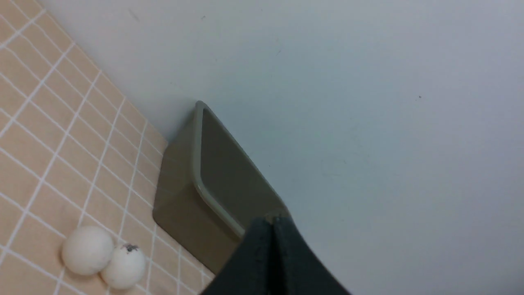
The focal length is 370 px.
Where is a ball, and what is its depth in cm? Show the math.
Location: (88, 246)
Edge pixels: (80, 274), (93, 226)
Size in pixels = sqrt((93 - 80)**2 + (274 - 226)**2) = 50 px
True size ~ 3.9 cm
Distance = focal length * true size / size in pixels = 370 * 3.9 / 50 = 28.9 cm
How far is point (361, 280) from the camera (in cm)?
90.4
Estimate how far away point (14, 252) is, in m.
0.275
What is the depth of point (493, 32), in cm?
57.3
